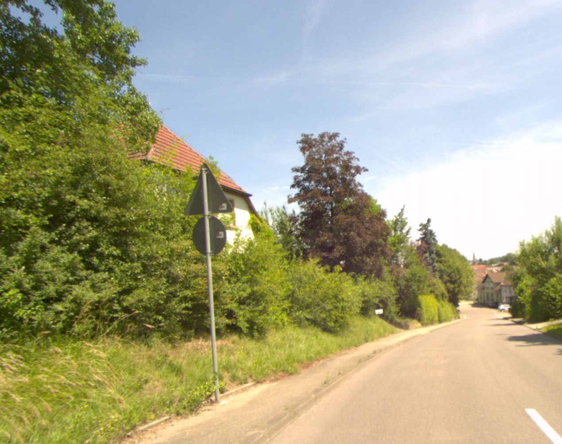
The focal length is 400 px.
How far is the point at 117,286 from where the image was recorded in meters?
7.22

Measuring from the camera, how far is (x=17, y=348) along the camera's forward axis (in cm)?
599

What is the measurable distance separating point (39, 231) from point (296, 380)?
5065 millimetres

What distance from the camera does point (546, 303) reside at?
2497 cm

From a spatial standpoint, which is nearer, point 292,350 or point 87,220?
point 87,220

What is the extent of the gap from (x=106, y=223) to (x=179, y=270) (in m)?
1.83

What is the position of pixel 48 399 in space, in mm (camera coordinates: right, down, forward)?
(-2562, 2048, 4999)

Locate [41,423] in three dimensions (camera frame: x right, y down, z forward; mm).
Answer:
(-2438, 2126, 4574)

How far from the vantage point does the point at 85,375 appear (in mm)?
5394

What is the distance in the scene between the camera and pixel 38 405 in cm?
447

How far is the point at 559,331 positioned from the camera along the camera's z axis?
1590cm

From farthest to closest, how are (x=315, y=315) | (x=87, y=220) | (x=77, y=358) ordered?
(x=315, y=315), (x=87, y=220), (x=77, y=358)

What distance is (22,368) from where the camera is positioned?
5.11 meters

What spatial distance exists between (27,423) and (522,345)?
14551 millimetres

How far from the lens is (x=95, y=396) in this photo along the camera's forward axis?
5550 millimetres

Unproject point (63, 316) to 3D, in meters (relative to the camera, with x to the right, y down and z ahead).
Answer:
(-2.85, 1.35, 6.21)

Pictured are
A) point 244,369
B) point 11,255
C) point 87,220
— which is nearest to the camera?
point 11,255

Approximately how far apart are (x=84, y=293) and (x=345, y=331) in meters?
11.2

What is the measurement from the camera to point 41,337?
596 cm

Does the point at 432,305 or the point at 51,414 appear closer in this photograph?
the point at 51,414

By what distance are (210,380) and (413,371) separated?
533 cm

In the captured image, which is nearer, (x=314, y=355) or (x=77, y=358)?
(x=77, y=358)

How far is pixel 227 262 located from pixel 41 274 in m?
4.12
